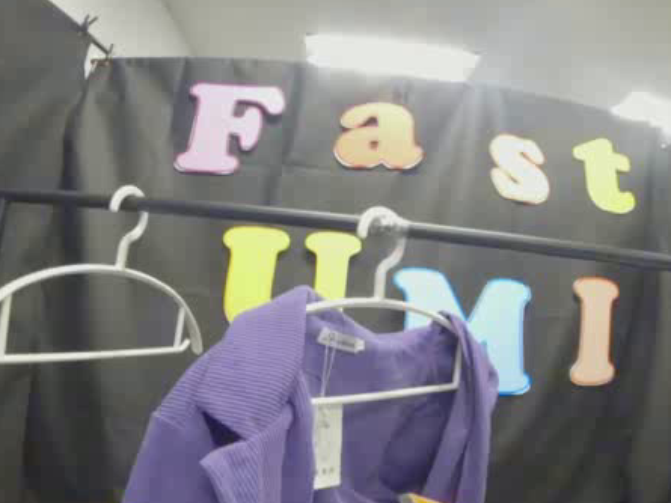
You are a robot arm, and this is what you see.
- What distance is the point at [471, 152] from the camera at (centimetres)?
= 120.5
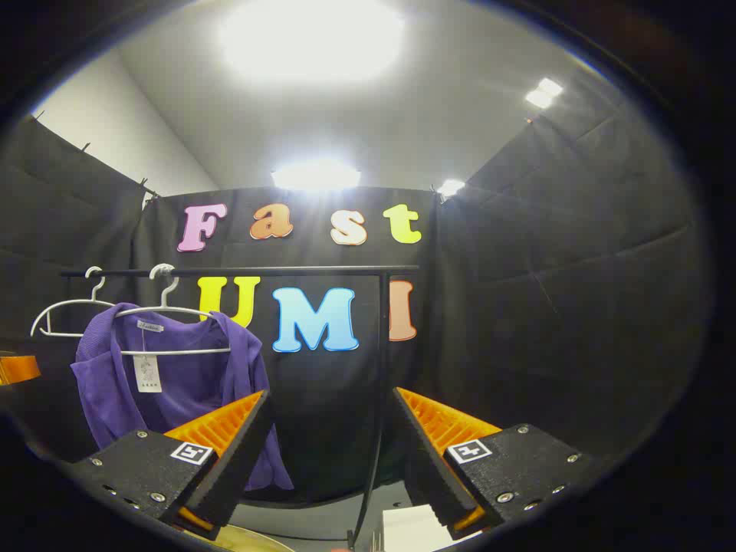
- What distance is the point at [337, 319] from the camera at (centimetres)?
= 101.4
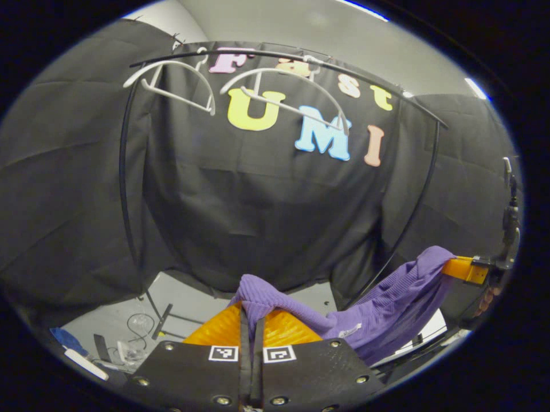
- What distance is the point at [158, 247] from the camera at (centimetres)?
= 101.4
